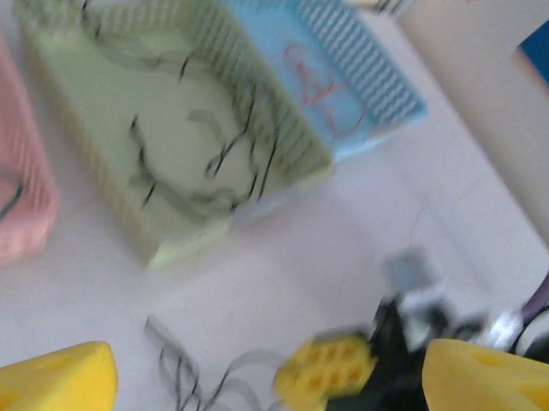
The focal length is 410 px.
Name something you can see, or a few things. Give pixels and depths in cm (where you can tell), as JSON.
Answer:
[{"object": "light blue basket", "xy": [388, 114]}, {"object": "pale green basket", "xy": [168, 240], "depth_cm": 31.1}]

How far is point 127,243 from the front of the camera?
0.373 metres

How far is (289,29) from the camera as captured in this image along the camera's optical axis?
62.9cm

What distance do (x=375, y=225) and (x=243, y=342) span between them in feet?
0.770

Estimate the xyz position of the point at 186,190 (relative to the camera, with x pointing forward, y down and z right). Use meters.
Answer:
(0.423, -0.016, -0.091)

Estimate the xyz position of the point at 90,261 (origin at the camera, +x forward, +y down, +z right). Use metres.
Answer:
(0.352, 0.049, -0.159)

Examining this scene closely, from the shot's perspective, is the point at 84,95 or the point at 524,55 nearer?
the point at 84,95

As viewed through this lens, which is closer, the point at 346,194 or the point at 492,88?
the point at 346,194

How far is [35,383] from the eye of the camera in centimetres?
7.1

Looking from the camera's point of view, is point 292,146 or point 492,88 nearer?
point 292,146

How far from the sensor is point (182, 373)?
1.124ft

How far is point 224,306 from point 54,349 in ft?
0.476

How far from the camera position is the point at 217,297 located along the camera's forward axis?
0.388 metres

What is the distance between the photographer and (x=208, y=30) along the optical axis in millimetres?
493

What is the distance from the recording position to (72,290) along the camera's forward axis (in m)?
0.335

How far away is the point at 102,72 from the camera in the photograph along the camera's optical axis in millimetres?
443

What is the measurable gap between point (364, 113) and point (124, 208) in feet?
1.293

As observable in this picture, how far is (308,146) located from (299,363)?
0.238 m
